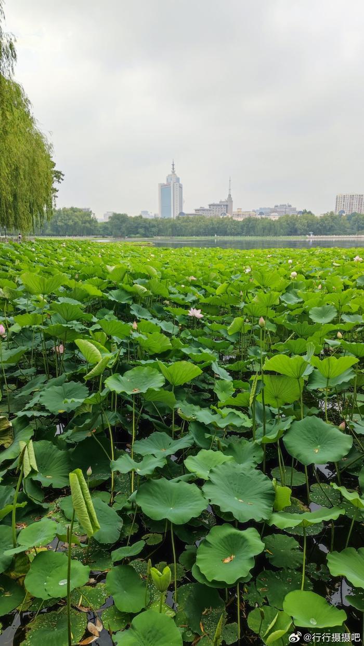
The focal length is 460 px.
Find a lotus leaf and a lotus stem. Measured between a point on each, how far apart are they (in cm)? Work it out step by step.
Lotus leaf: at (241, 492), depth ≈ 238.4 cm
Lotus stem: at (132, 442), depth ≈ 316.2 cm
Gap in the image plane ≈ 64.6 cm
Depth gap = 316.2 - 238.4 = 77.8 cm
Distance = sqrt(gap in the image plane^2 + depth gap^2) = sqrt(64.6^2 + 77.8^2) = 101.1 cm
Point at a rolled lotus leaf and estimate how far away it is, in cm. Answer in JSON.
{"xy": [82, 502], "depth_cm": 173.9}
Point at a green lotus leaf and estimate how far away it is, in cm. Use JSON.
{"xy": [303, 517], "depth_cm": 211.4}
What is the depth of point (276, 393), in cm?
303.6
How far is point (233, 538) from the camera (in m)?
2.167
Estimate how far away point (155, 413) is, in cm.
379.5
